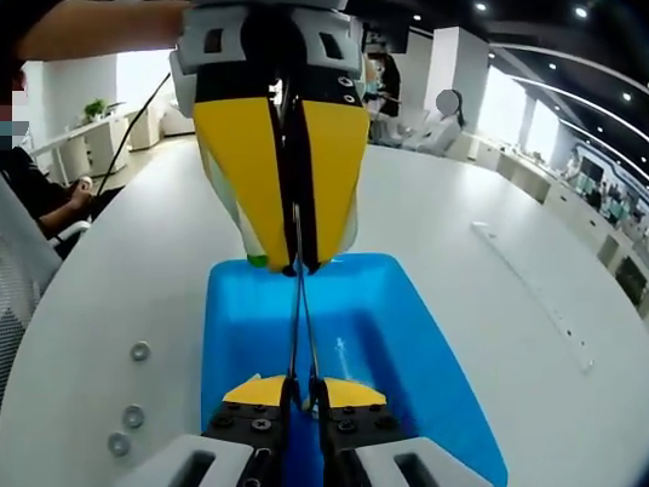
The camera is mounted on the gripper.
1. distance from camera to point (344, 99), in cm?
7.9 cm from the camera.
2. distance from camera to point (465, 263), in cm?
27.7 cm from the camera.
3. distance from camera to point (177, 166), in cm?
43.0 cm from the camera.
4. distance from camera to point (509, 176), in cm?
232.6 cm from the camera.
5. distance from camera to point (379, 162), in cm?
57.1 cm from the camera.
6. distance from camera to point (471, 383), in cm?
14.9 cm from the camera.
